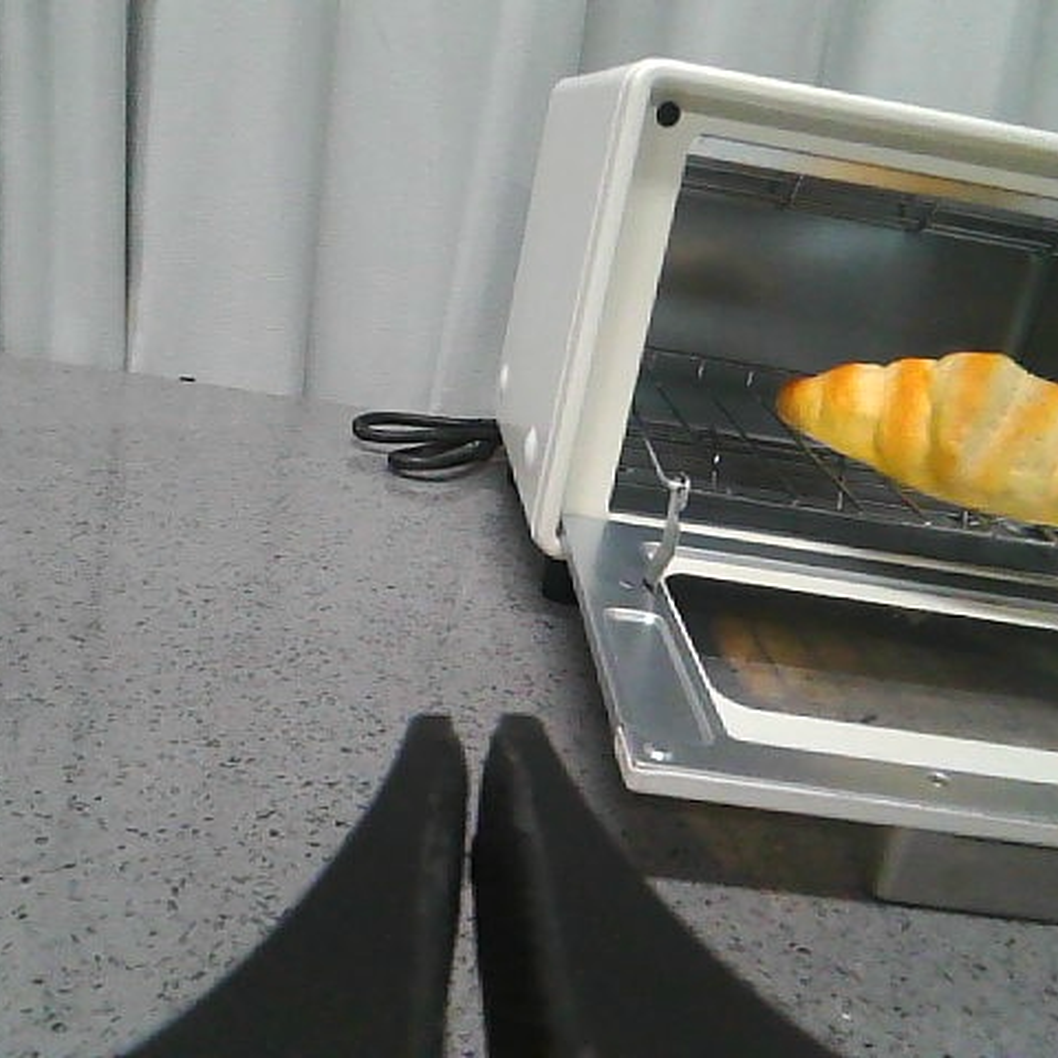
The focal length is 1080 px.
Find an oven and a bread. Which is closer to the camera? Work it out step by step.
Oven: at (750, 258), depth: about 57.8 cm
Bread: at (966, 428), depth: about 37.6 cm
Depths: 37.6 < 57.8
Closer to the camera: bread
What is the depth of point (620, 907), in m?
0.08
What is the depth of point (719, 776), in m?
0.27
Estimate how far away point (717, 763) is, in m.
0.27
